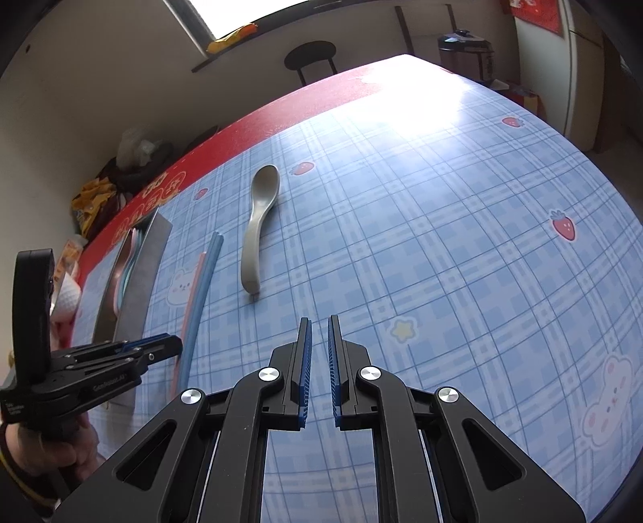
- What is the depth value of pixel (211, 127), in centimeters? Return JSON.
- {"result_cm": 104.6}
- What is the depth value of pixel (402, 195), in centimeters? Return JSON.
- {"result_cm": 19.6}
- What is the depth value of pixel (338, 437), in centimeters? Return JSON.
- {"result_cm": 12.4}
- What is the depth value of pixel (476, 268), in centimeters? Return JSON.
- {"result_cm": 14.3}
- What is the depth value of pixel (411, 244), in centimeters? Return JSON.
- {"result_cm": 17.1}
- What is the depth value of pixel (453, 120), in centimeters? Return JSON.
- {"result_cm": 22.2}
